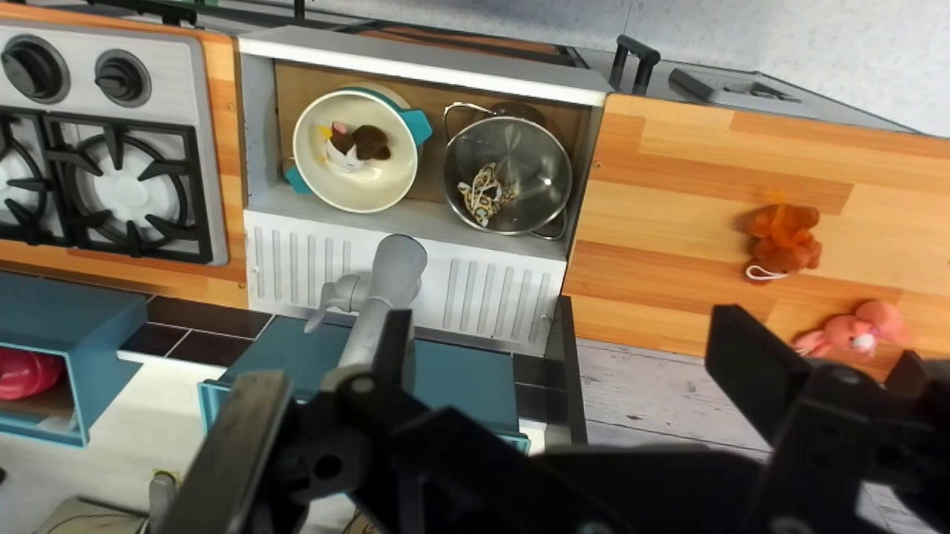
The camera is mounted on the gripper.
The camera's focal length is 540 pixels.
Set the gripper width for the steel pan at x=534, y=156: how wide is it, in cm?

12.5 centimetres

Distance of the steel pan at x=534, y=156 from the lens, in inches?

21.1 inches

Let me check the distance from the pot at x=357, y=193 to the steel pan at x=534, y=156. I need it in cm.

18.3 centimetres

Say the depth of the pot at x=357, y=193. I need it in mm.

557 millimetres

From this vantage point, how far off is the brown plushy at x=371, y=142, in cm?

53.4 centimetres

